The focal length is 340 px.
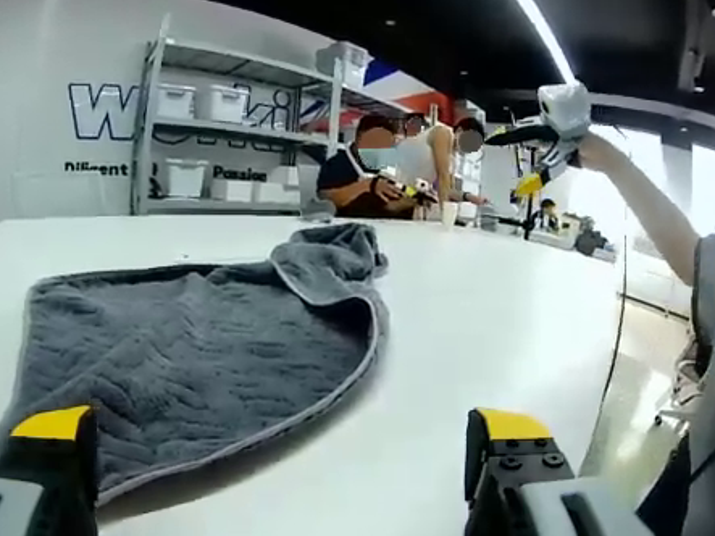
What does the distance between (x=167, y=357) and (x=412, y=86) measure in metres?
5.63

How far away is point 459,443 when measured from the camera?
200mm

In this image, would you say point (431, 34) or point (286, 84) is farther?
point (431, 34)

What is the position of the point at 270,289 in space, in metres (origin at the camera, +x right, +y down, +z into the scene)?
(-0.105, 0.027, 0.405)

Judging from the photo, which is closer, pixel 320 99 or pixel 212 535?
pixel 212 535

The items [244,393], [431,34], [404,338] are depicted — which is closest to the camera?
[244,393]

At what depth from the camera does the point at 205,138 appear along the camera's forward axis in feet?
9.24

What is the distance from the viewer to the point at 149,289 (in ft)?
1.10

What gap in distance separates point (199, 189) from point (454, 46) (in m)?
4.03

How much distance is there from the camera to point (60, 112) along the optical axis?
177.5cm

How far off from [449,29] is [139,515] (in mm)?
4931

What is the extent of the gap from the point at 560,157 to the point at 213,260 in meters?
0.61

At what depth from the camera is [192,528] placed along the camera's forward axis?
0.11 m

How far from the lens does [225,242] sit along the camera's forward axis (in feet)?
2.38

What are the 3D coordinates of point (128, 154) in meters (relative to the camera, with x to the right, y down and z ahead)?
(-1.952, -1.002, 2.359)

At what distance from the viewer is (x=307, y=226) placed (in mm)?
1177

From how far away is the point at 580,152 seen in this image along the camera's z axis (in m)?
0.44

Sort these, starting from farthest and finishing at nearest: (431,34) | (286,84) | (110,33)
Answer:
(431,34), (286,84), (110,33)

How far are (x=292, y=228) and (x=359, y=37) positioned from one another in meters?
3.88

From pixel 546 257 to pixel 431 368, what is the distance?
1.17 metres

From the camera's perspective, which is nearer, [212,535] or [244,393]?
[212,535]

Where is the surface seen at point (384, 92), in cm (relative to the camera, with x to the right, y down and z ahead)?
(48.7, -256.7, 459.4)

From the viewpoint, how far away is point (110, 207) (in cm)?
231.7
